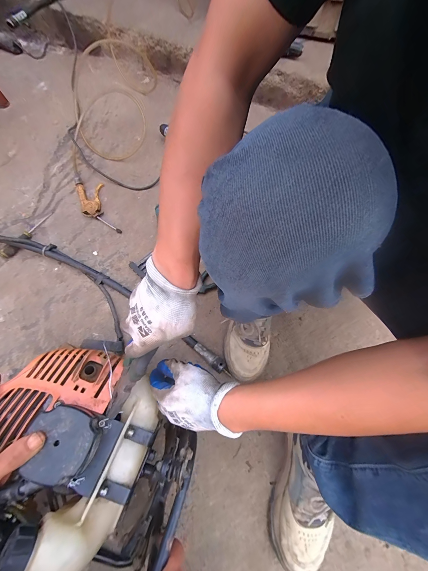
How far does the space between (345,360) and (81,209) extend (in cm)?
80.4

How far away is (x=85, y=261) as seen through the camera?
67.7 centimetres

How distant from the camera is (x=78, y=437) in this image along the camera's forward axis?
294 millimetres

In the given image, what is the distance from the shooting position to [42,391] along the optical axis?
337 mm

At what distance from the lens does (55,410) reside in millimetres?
304

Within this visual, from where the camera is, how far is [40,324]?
0.597 m

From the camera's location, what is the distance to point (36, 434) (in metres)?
0.280

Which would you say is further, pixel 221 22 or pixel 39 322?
pixel 39 322

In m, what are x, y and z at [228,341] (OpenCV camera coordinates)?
(0.036, 0.136, 0.570)

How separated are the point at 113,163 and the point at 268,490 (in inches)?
39.24

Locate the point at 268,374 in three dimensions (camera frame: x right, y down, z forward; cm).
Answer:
(13.1, 21.4, 56.6)

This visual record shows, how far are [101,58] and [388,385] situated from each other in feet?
4.888

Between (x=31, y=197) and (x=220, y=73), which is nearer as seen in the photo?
(x=220, y=73)

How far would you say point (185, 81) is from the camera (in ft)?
0.752

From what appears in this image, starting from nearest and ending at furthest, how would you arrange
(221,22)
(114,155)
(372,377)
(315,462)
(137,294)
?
(221,22) → (372,377) → (137,294) → (315,462) → (114,155)

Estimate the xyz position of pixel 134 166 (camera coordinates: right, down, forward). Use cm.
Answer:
(-27.1, -40.3, 79.8)

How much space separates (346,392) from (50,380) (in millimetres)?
393

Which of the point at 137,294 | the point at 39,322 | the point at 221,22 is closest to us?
the point at 221,22

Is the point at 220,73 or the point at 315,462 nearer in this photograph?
the point at 220,73

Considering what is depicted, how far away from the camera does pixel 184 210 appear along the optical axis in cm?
26.1

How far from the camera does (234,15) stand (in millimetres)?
193

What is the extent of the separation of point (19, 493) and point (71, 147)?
961mm

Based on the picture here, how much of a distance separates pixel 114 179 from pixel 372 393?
87.2cm
